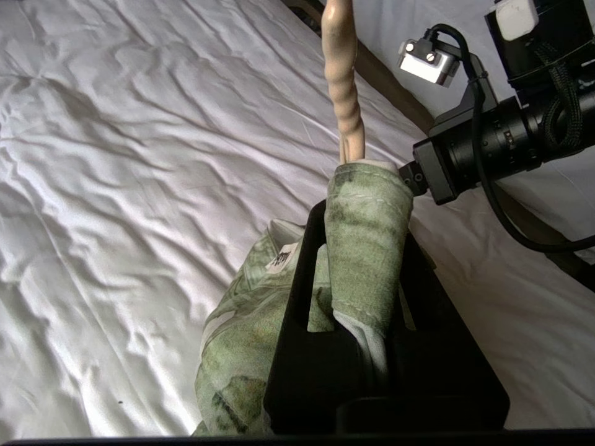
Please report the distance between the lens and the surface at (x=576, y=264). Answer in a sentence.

The range from the camera to the surface at (x=576, y=264) is 120.6 cm.

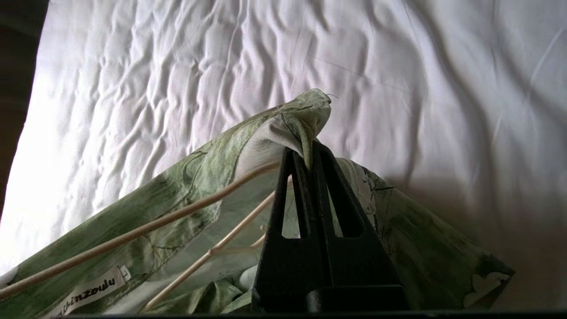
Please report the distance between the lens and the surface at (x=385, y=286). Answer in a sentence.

The range from the camera to the surface at (x=385, y=286) is 6.6 cm.

